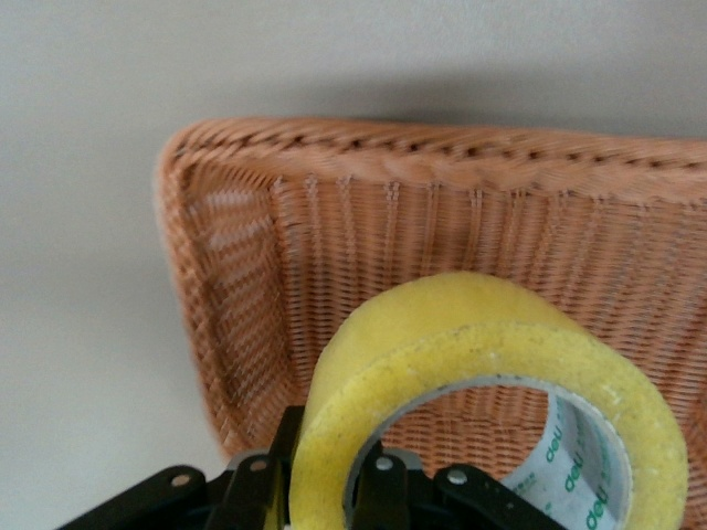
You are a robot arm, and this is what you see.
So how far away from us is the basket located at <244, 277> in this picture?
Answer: 0.253 meters.
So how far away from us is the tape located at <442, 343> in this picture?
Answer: 0.106 meters.
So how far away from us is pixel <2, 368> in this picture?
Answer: 0.383 meters.
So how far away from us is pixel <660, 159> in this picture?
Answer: 0.161 meters.
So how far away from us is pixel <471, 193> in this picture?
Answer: 0.234 meters.
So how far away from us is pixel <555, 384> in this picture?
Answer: 0.108 meters.
